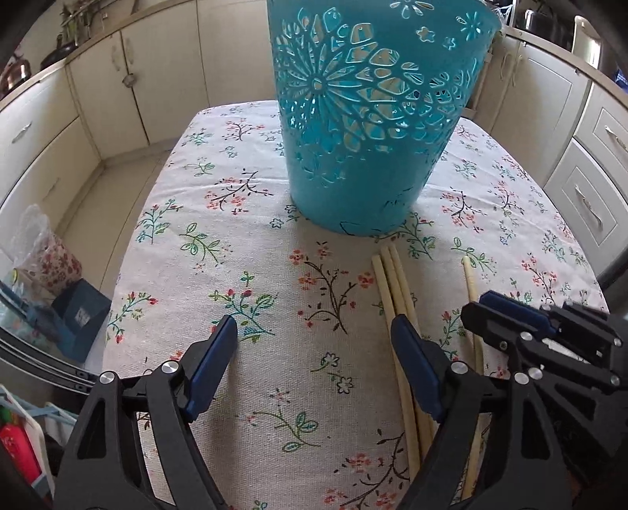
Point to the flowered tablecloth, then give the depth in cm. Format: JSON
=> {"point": [243, 251], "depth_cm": 15.2}
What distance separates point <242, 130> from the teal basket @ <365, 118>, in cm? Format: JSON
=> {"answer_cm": 20.8}
